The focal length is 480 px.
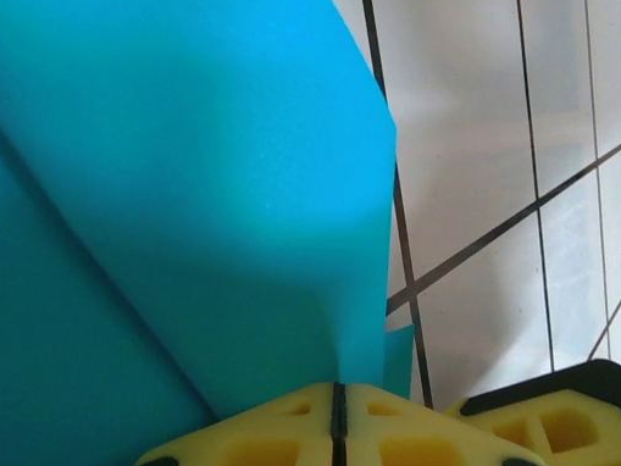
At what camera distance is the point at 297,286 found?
90 millimetres

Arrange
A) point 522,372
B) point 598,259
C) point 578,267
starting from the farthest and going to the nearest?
point 598,259
point 578,267
point 522,372

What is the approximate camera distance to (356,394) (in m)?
0.083

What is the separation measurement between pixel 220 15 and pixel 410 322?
8.8 centimetres

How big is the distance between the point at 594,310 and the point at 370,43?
0.738ft

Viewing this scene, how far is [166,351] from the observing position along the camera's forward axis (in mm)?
75

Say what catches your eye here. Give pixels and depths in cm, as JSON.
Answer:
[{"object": "paper", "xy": [189, 154], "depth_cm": 7.4}]

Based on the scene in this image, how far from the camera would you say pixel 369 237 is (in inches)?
4.09

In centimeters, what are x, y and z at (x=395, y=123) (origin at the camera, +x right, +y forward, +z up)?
(2.2, 12.3, 2.8)

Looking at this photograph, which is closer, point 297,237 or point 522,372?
point 297,237

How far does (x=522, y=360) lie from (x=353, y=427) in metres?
0.141

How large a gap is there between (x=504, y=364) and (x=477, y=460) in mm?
124

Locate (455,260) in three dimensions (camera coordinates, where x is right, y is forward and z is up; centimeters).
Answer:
(4.5, 14.6, -0.8)

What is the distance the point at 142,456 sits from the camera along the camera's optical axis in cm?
7.2

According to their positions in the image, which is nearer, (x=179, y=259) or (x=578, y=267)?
(x=179, y=259)

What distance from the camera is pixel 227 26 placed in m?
0.078

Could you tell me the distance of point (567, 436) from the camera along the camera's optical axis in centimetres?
10.4

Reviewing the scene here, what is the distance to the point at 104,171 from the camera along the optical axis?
0.066m
